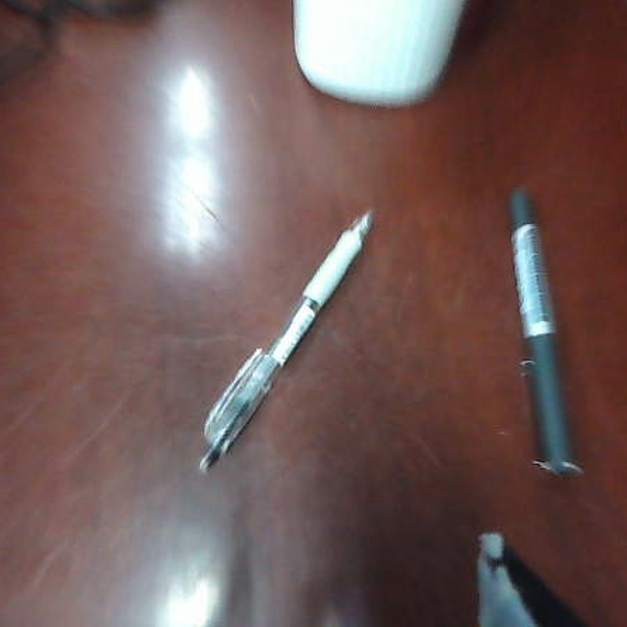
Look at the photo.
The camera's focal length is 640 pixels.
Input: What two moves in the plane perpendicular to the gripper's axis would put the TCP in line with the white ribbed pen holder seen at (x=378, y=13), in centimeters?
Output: 4.8 centimeters to the right, 4.6 centimeters up
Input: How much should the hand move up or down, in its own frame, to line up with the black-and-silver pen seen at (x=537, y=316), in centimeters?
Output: 7.4 centimeters down
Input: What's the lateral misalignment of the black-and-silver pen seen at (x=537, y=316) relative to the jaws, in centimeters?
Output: 12.0 centimeters to the right
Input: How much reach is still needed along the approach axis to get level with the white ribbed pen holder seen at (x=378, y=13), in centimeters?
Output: ~26.9 centimeters
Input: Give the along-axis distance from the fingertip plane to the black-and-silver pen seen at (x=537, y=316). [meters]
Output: ~0.188 meters
